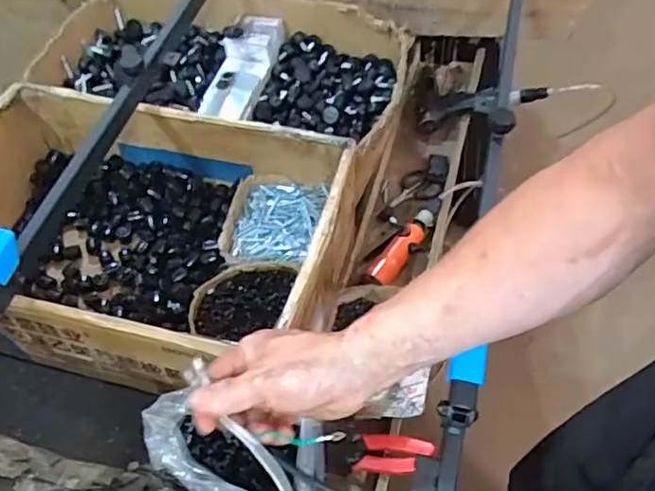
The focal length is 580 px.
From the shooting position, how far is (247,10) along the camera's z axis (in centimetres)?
111.1

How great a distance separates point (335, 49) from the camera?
110.6cm

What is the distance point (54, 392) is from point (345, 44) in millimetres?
754

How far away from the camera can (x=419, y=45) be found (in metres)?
1.164

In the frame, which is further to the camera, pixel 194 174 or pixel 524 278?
pixel 194 174

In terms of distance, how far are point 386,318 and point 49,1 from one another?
108.5cm

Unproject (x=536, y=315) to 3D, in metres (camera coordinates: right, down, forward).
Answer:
(0.156, 0.052, 0.433)

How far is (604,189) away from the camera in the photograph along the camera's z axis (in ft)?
1.299

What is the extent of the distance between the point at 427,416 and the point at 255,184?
1.361 feet

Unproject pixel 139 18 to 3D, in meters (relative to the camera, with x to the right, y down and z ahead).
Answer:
(-0.370, -0.444, 1.187)

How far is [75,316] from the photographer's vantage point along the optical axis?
2.044 ft

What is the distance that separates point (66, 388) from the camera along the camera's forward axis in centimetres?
78.1

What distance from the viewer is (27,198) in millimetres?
929

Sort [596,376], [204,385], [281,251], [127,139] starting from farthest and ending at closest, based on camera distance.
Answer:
[596,376], [127,139], [281,251], [204,385]

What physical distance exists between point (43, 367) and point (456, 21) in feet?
2.992

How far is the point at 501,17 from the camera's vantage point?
43.37 inches

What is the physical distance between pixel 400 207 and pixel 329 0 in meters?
0.385

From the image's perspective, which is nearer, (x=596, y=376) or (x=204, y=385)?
(x=204, y=385)

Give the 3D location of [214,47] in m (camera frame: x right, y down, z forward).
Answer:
(-0.210, -0.366, 1.120)

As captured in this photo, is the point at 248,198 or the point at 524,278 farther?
the point at 248,198

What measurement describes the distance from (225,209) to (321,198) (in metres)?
0.162

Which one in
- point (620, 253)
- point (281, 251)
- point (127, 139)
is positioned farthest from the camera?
point (127, 139)

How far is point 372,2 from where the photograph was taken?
3.513 ft
